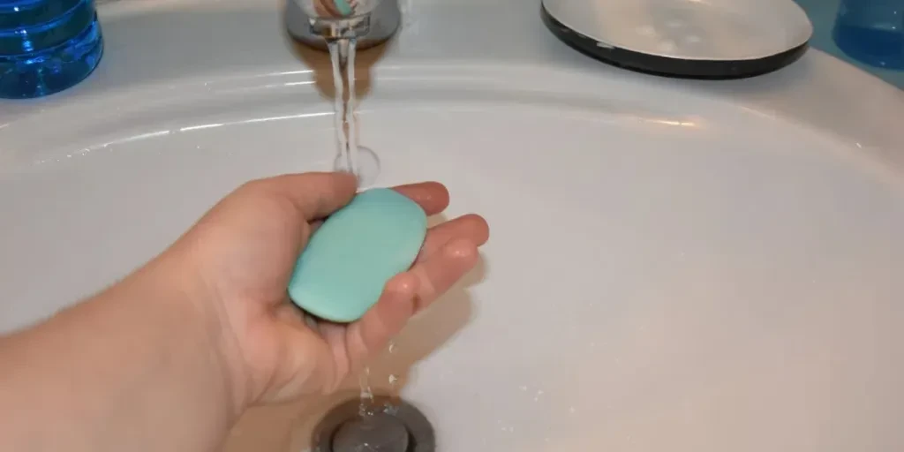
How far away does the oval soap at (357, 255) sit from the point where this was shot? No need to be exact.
62 centimetres
